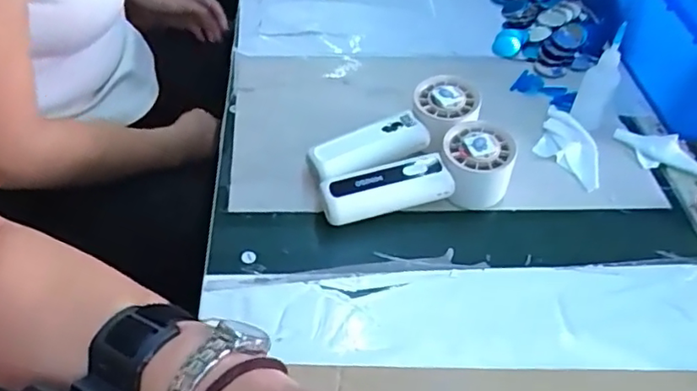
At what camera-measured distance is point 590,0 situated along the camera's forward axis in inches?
29.06

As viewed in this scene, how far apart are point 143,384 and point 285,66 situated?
0.40 m

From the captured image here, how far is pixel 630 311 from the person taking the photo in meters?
0.45

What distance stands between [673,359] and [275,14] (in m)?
0.53

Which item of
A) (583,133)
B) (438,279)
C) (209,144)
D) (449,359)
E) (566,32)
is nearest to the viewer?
(449,359)

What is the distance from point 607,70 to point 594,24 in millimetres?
176

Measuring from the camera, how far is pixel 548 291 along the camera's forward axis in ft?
1.48

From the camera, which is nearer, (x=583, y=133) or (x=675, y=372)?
(x=675, y=372)

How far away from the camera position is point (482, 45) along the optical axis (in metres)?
0.66

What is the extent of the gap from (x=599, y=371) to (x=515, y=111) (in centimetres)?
27.7

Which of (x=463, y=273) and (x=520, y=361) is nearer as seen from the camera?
(x=520, y=361)

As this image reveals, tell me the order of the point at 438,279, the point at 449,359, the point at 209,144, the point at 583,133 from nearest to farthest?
the point at 449,359
the point at 438,279
the point at 583,133
the point at 209,144

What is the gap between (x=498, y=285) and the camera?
1.486 ft

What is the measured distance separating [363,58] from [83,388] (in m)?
0.44

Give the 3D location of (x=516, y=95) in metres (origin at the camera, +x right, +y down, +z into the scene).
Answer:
(0.172, -0.102, 0.614)

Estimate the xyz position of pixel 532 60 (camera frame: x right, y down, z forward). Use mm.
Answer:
(202, -149, 659)

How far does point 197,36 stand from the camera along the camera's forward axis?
945 mm

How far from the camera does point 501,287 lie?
0.45 metres

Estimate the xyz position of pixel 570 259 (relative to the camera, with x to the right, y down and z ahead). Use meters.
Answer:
(0.175, 0.051, 0.473)

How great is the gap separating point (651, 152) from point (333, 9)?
0.38 metres

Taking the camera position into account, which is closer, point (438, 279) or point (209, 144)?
point (438, 279)

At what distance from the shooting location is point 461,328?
0.42 meters

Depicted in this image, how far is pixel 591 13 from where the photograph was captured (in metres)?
0.71
